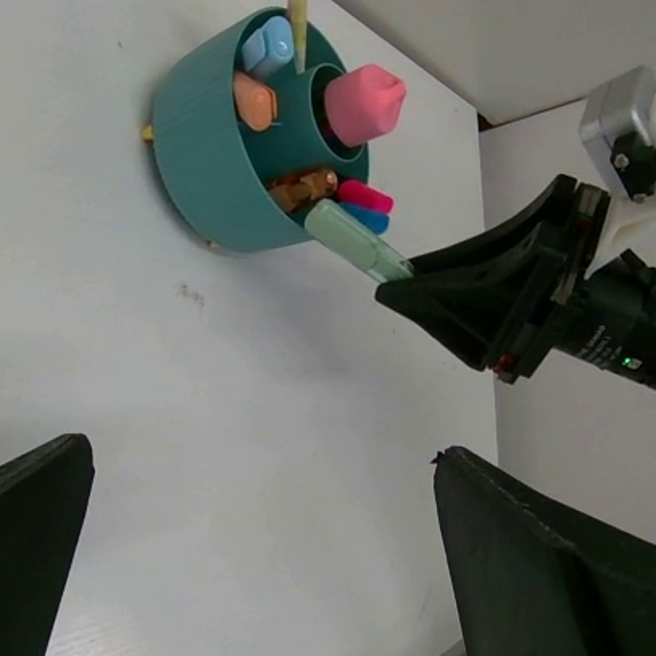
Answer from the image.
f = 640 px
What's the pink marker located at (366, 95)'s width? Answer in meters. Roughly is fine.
roughly 0.05 meters

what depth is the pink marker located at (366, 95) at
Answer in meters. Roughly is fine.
roughly 0.37 meters

